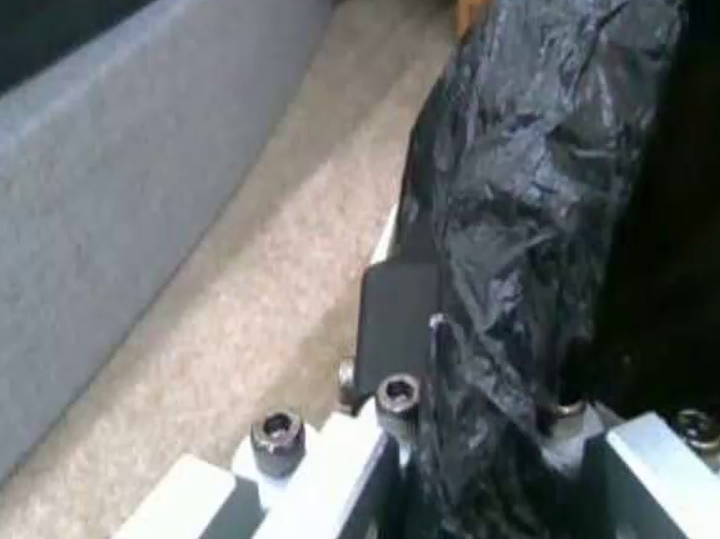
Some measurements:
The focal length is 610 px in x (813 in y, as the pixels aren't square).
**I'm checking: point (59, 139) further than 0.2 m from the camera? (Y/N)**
Y

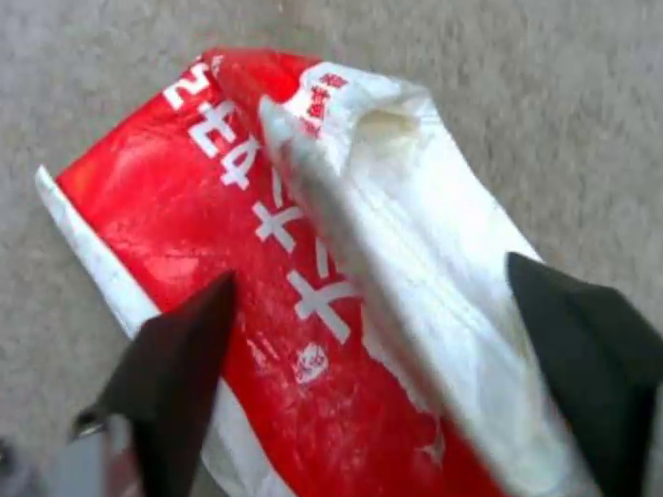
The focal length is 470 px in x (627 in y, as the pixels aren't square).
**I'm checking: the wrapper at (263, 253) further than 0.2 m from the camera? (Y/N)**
N

